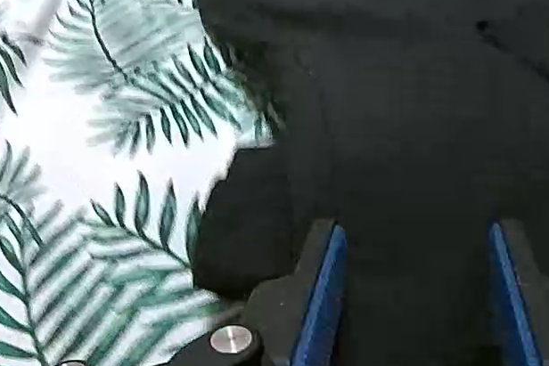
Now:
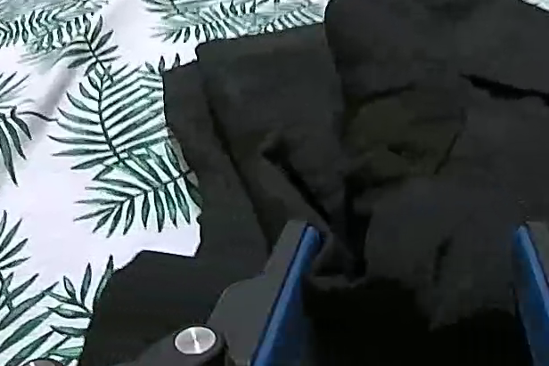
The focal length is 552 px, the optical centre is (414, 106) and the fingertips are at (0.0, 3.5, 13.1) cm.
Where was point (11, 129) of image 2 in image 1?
[4, 55]
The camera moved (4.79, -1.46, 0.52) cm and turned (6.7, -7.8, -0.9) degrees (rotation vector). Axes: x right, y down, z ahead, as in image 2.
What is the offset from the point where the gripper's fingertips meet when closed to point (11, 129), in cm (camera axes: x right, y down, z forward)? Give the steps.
In image 1: (4, 55)
Lens distortion: too large to triangulate
Estimated depth ≈ 25.2 cm
Right of the camera ≈ -23.0 cm
Down from the camera ≈ 1.3 cm
Offset = (right, down, depth) - fingertips = (-23.0, 1.3, 25.2) - (0.0, 3.5, 13.1) = (-23.0, -2.2, 12.1) cm
Between the fingers? no
